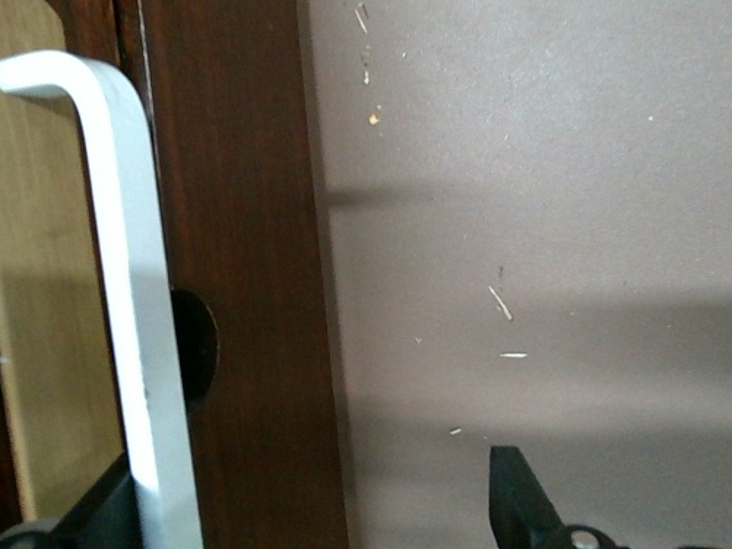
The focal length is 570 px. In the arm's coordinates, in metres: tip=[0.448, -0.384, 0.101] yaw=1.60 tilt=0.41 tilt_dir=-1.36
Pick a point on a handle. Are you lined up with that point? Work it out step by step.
Handle: at (129, 301)
Spot straight below the gripper: (430, 345)
Error right in the picture ≈ -0.022 m
Error up in the picture ≈ 0.058 m
Picture right, in the arm's axes = (cos(yaw), sin(yaw)) = (cos(1.60), sin(1.60)) = (-0.029, 1.000)
Picture up, in the arm's axes = (-sin(yaw), cos(yaw)) = (-1.000, -0.029)
Move = error right × picture right + error up × picture up = -0.022 × (-0.029, 1.000) + 0.058 × (-1.000, -0.029) = (-0.057, -0.024) m
Goal = tip + move = (0.448, -0.384) + (-0.057, -0.024) = (0.391, -0.408) m
Length of the move = √((-0.057)² + (-0.024)²) = 0.062 m
Lined up (within 0.02 m)? 0.062 ≥ 0.02, so no
